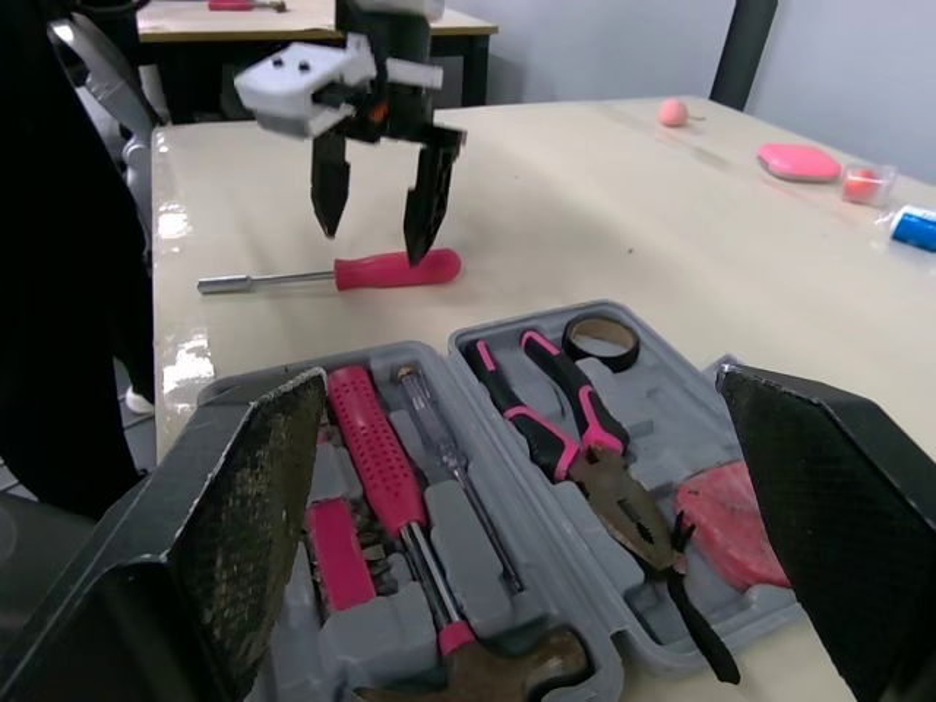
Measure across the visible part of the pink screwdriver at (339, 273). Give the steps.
Physical size ≈ 17.7 cm
Edge pixels: (197, 284), (461, 265)
Size in pixels = √((461 - 197)² + (284 - 265)²) = 265 px
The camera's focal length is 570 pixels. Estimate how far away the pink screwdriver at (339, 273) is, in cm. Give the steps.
Distance = focal length · physical size / size in pixels = 570 · 17.7 / 265 = 38.1 cm
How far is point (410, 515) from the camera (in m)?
0.231
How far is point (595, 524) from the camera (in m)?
0.230
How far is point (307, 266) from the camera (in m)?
0.408
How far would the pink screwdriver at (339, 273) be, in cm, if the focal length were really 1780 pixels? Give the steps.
Distance = focal length · physical size / size in pixels = 1780 · 17.7 / 265 = 118.9 cm
